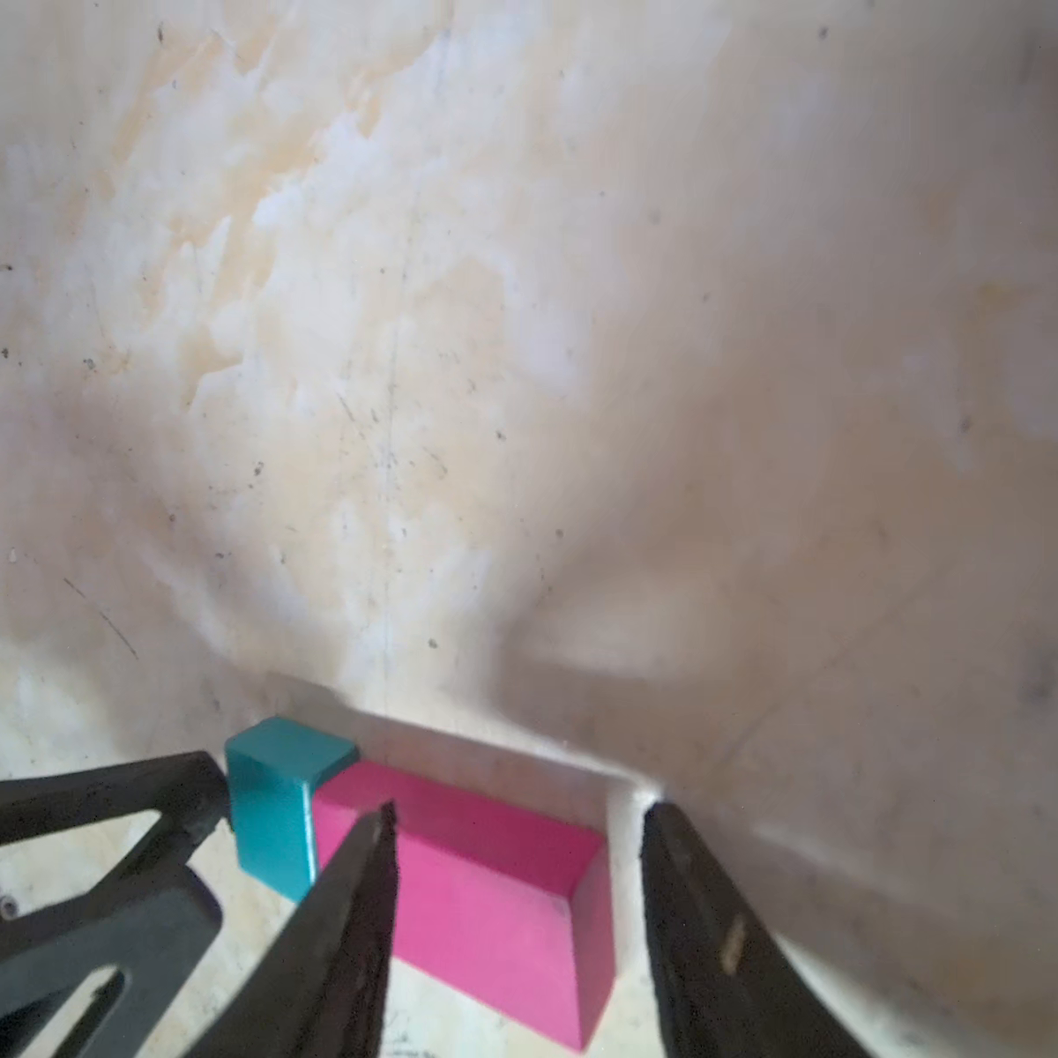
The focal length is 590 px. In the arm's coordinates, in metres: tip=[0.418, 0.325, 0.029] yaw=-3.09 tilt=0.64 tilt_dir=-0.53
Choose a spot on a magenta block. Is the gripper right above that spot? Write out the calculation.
Magenta block: at (484, 897)
Spot straight below the gripper: (534, 836)
Gap right in the picture ~ -0.007 m
Gap up in the picture ~ -0.010 m
Picture right, in the arm's axes = (cos(yaw), sin(yaw)) = (cos(-3.09), sin(-3.09)) = (-0.999, -0.052)
Picture up, in the arm's axes = (-sin(yaw), cos(yaw)) = (0.052, -0.999)
Move = gap right * picture right + gap up * picture up = -0.007 * (-0.999, -0.052) + (-0.010) * (0.052, -0.999) = (0.006, 0.010) m
Goal = tip + move = (0.418, 0.325) + (0.006, 0.010) = (0.424, 0.335) m
Length of the move = sqrt(0.006**2 + 0.010**2) = 0.012 m
Lined up (within 0.02 m)? 0.012 < 0.02, so yes
